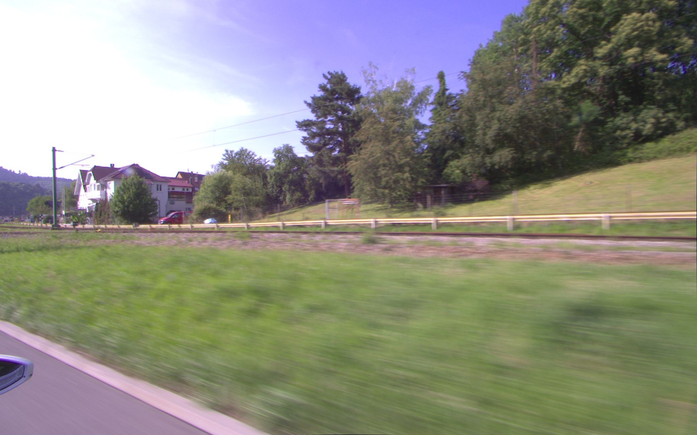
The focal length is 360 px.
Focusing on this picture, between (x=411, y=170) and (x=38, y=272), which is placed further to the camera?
(x=411, y=170)

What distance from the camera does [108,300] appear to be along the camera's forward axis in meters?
5.54

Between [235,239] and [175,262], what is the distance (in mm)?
7097

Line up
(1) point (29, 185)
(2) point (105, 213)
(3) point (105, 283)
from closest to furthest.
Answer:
(3) point (105, 283)
(1) point (29, 185)
(2) point (105, 213)

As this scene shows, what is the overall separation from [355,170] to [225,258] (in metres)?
29.9

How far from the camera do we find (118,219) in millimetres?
51626

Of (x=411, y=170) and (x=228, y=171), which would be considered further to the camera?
(x=228, y=171)

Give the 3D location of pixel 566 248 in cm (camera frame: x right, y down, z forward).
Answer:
(579, 62, 950)

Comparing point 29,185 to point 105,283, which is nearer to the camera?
point 105,283

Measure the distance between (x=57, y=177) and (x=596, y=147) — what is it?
177 ft

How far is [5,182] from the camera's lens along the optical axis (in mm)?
16601

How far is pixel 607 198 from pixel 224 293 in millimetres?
28529

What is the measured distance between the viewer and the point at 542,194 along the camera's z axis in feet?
104

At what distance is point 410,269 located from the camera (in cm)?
801

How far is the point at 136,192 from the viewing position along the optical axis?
51220mm

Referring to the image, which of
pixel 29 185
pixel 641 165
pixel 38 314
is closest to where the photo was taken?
pixel 38 314

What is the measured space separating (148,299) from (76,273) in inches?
178

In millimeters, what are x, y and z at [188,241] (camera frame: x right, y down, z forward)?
(-7307, 789, 16289)

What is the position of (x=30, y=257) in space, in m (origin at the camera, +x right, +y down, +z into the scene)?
(-11.04, 1.10, 12.35)

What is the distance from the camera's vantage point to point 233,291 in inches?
230

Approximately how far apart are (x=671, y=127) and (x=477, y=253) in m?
39.4

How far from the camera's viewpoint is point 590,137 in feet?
128

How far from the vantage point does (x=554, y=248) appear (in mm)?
9637
